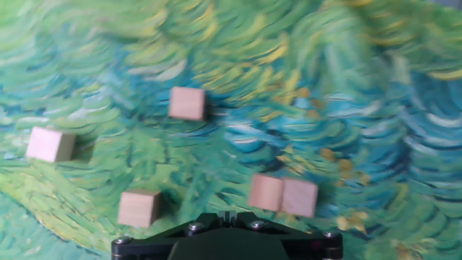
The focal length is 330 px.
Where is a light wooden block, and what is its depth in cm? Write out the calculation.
Position in the image: (140, 201)
Edge pixels: (119, 205), (158, 210)
Apparent size = √((158 − 119)² + (210 − 205)²) = 39 px
True size ≈ 3.8 cm
Distance from the camera = focal length × true size ÷ apparent size = 330 × 3.8 ÷ 39 = 32.2 cm
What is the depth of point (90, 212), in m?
0.340
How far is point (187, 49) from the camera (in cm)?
34.6
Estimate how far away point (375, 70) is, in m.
0.340
